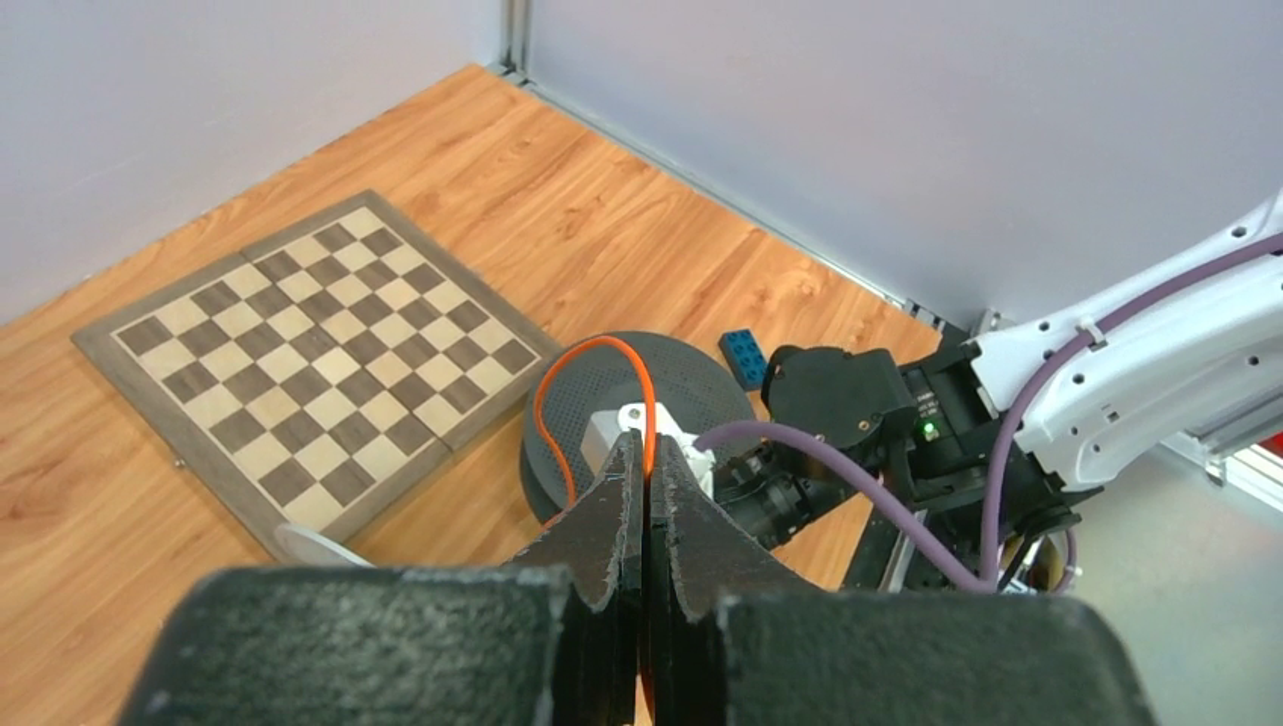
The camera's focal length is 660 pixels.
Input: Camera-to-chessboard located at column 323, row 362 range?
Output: The depth is 55.3 centimeters.
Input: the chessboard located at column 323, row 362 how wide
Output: It measures about 28.6 centimeters.
